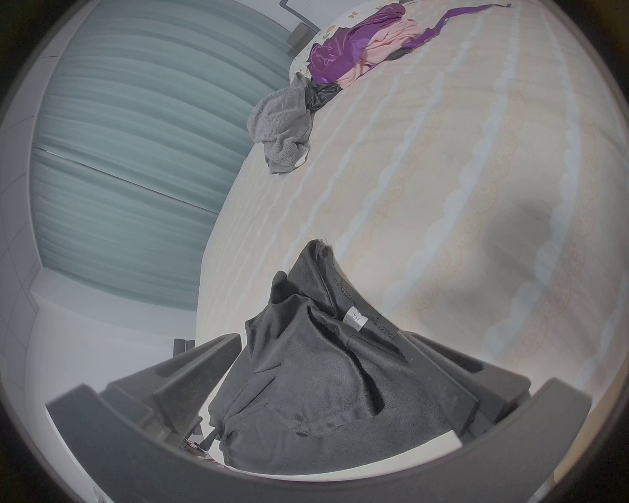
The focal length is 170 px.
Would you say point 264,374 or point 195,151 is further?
point 195,151

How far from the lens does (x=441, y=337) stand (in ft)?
0.298

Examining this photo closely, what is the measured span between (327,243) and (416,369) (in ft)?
0.503

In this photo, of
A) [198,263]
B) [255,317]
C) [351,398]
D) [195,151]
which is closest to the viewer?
[351,398]

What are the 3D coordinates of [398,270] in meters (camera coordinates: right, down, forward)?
(0.069, 0.015, 0.129)

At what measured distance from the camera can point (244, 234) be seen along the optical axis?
0.465m

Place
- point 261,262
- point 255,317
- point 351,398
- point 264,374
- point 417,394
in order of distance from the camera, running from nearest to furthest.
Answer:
point 417,394 < point 351,398 < point 264,374 < point 255,317 < point 261,262

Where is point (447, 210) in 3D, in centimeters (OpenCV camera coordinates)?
(10.3, -3.2, 10.8)

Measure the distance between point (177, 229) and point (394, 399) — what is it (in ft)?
6.278

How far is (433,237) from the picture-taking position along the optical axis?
0.371 feet

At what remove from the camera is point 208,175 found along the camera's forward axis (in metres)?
1.226

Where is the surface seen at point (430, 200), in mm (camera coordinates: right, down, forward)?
(96, -42, 119)

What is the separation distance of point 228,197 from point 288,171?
3.073 ft

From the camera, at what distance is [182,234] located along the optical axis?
1.421m

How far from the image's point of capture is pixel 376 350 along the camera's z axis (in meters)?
0.111

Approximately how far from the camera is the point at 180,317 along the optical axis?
1.907m

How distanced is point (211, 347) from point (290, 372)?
5.28 inches

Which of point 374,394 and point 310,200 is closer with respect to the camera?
point 374,394

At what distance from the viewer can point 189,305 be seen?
2.011 m

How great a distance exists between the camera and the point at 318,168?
258 millimetres

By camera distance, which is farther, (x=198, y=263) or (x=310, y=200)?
(x=198, y=263)

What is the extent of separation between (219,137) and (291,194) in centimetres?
132.7

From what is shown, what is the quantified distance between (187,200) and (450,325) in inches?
69.77
